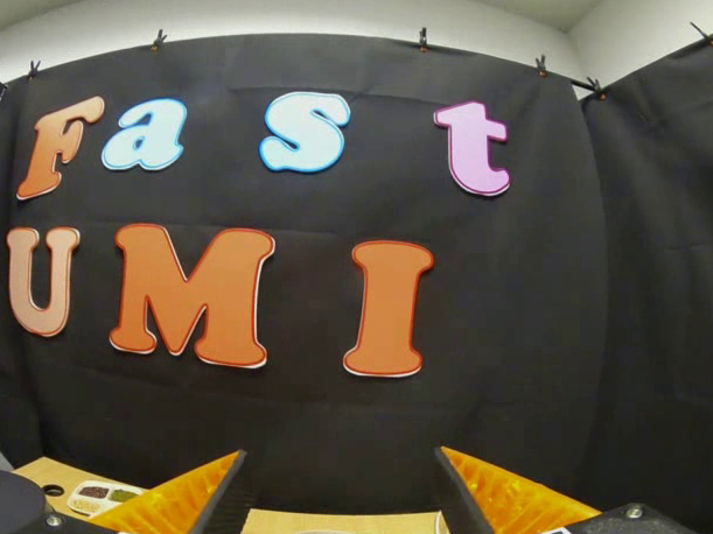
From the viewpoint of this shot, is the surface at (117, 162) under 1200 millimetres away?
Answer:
Yes.
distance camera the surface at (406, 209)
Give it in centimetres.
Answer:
79.0 centimetres.
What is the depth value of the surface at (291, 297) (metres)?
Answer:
0.731 metres.
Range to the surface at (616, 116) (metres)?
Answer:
0.852 metres.
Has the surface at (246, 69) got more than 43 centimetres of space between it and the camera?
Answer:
Yes.
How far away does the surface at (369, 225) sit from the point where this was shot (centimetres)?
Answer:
77.4 centimetres.
